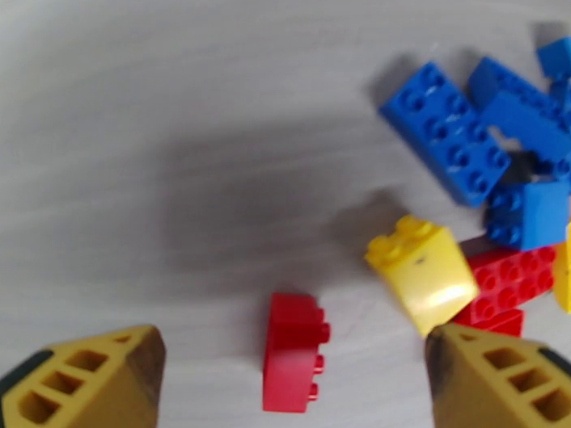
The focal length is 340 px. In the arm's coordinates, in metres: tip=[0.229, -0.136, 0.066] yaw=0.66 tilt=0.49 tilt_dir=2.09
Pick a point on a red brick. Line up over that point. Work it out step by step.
Red brick: pixel (294, 354)
Spot straight below the gripper: (287, 310)
Offset right in the picture: about 0.003 m
Offset up in the picture: about -0.017 m
Picture right, in the arm's axes = (cos(yaw), sin(yaw)) = (cos(0.66), sin(0.66)) = (0.790, 0.613)
Picture up, in the arm's axes = (-sin(yaw), cos(yaw)) = (-0.613, 0.790)
Move = offset right * picture right + offset up * picture up = 0.003 * (0.790, 0.613) + (-0.017) * (-0.613, 0.790) = (0.013, -0.012) m
Target = tip + move = (0.229, -0.136) + (0.013, -0.012) = (0.242, -0.148) m
Distance to move = sqrt(0.013^2 + (-0.012)^2) = 0.018 m
Already lined up (within 0.02 m)? 0.018 < 0.02, so yes
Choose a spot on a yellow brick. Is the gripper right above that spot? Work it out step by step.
Yellow brick: pixel (421, 273)
Spot straight below the gripper: (287, 310)
Offset right in the picture: about 0.052 m
Offset up in the picture: about 0.014 m
Picture right, in the arm's axes = (cos(yaw), sin(yaw)) = (cos(0.66), sin(0.66)) = (0.790, 0.613)
Picture up, in the arm's axes = (-sin(yaw), cos(yaw)) = (-0.613, 0.790)
Move = offset right * picture right + offset up * picture up = 0.052 * (0.790, 0.613) + 0.014 * (-0.613, 0.790) = (0.032, 0.043) m
Target = tip + move = (0.229, -0.136) + (0.032, 0.043) = (0.261, -0.093) m
Distance to move = sqrt(0.032^2 + 0.043^2) = 0.054 m
Lined up (within 0.02 m)? 0.054 >= 0.02, so no
